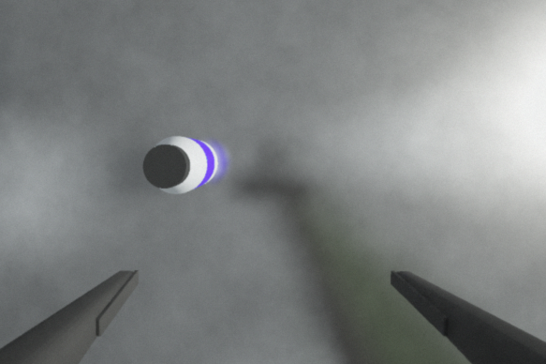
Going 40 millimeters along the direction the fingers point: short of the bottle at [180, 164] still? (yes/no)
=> Yes
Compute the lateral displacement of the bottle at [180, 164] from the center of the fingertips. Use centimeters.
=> Looks like 5.2 centimeters left.
